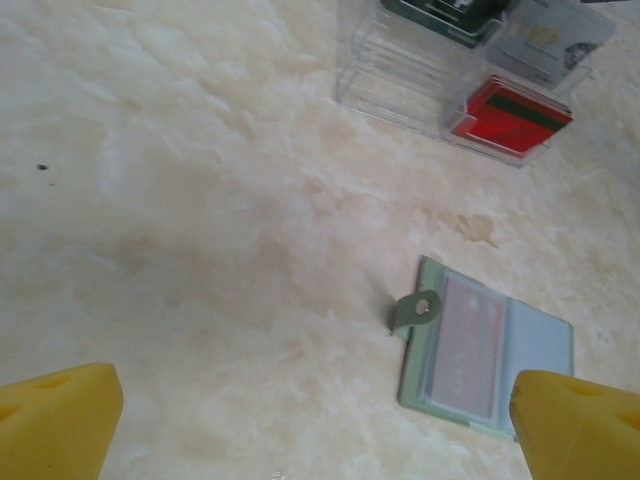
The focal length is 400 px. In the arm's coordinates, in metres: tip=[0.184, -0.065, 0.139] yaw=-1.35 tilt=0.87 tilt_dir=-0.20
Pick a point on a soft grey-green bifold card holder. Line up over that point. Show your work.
Soft grey-green bifold card holder: at (540, 344)
Going straight down, the gripper lands at: (207, 378)
Error right in the picture ≈ 0.250 m
Error up in the picture ≈ 0.024 m
Picture right, in the arm's axes = (cos(yaw), sin(yaw)) = (cos(-1.35), sin(-1.35)) = (0.219, -0.976)
Picture up, in the arm's axes = (-sin(yaw), cos(yaw)) = (0.976, 0.219)
Move = error right × picture right + error up × picture up = 0.250 × (0.219, -0.976) + 0.024 × (0.976, 0.219) = (0.078, -0.239) m
Target = tip + move = (0.184, -0.065) + (0.078, -0.239) = (0.262, -0.304) m
Length of the move = √(0.078² + (-0.239)²) = 0.251 m
Lined up already (within 0.02 m)? 0.251 ≥ 0.02, so no
